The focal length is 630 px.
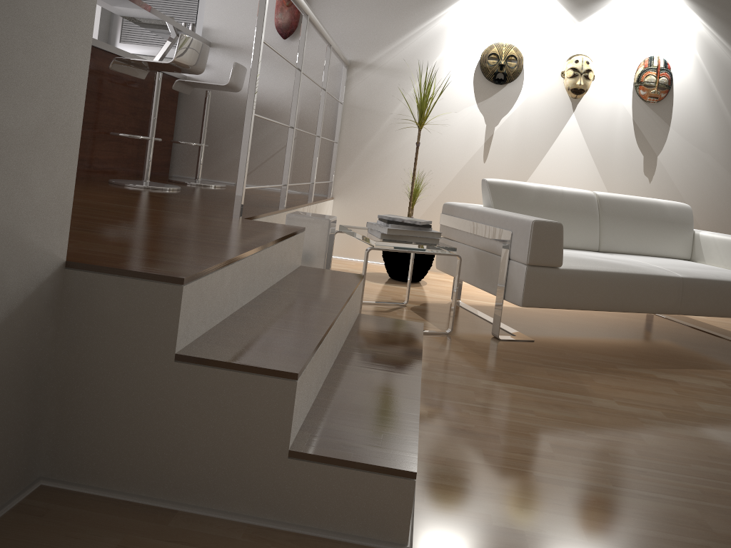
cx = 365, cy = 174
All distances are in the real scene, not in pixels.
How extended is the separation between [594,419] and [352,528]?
112cm

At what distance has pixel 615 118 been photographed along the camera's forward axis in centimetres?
453

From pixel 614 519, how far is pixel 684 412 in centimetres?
97

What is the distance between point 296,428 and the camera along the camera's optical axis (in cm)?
127

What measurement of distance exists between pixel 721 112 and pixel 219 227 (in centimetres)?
388

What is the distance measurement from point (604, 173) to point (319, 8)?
2.44 meters

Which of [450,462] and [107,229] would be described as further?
[107,229]

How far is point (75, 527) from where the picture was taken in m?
1.13

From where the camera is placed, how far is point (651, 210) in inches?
148

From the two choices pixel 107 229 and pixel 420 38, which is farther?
pixel 420 38

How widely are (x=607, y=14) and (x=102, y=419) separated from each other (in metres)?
4.33

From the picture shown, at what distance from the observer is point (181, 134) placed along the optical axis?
4.87 metres

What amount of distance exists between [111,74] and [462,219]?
2266 mm

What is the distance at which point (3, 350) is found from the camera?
3.62 feet

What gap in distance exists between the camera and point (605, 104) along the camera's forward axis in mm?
4537

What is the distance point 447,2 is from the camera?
4656mm

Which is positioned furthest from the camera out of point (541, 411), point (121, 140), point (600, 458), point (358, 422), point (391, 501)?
point (121, 140)

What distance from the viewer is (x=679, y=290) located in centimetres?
301

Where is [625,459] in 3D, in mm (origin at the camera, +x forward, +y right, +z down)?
(1733, 721, 791)

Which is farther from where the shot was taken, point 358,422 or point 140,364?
point 358,422

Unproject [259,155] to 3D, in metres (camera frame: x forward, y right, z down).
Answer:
(4.80, -0.81, -0.14)

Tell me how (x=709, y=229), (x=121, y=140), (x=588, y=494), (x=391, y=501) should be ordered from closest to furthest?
(x=391, y=501)
(x=588, y=494)
(x=121, y=140)
(x=709, y=229)

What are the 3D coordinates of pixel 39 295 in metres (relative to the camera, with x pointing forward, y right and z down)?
(1.19, -0.62, 0.23)
